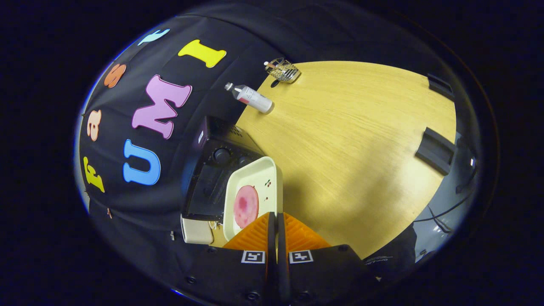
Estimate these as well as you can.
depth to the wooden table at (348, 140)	0.238 meters
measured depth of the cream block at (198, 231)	0.510 meters
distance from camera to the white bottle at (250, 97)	0.409 meters
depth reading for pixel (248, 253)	0.064 meters
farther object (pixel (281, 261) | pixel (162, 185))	pixel (162, 185)
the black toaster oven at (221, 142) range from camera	0.286 meters
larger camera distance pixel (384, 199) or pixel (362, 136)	pixel (362, 136)
